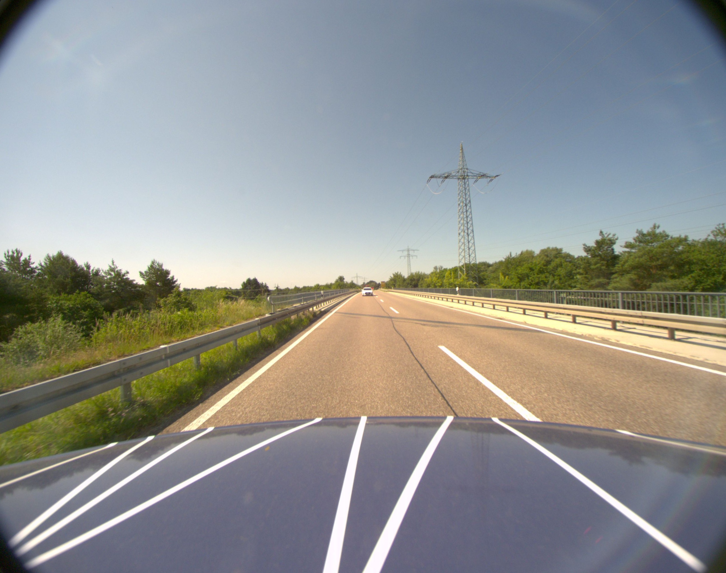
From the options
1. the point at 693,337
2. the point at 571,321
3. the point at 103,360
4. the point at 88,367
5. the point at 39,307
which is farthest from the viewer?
the point at 39,307

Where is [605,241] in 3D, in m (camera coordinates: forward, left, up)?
(34.60, -32.80, 6.54)

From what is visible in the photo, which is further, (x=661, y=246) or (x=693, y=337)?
(x=661, y=246)

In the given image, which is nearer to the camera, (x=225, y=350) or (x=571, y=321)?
(x=225, y=350)

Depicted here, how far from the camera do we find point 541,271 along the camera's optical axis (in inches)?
1223

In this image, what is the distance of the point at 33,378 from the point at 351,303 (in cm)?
1971

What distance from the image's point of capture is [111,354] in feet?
21.4

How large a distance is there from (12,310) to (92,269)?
21.6m

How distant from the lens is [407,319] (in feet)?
40.3

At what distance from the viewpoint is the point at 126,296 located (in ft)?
129

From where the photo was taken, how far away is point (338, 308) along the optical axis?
19782 mm

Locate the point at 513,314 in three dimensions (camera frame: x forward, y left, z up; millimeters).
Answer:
(12118, -7098, -1197)

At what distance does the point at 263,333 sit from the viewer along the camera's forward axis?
279 inches

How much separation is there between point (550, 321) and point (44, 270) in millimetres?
63947

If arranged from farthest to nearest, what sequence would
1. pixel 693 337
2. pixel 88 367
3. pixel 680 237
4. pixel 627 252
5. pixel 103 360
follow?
pixel 627 252 → pixel 680 237 → pixel 103 360 → pixel 88 367 → pixel 693 337

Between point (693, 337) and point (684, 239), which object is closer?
point (693, 337)

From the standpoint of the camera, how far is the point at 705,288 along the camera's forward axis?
22.1 metres

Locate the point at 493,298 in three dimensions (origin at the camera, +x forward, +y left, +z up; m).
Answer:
(15.60, -7.93, -0.57)

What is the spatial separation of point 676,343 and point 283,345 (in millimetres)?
9864

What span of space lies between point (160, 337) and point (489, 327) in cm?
1113

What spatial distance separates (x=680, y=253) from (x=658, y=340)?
89.3ft

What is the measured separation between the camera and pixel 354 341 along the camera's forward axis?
7.87m

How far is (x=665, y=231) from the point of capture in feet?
77.4
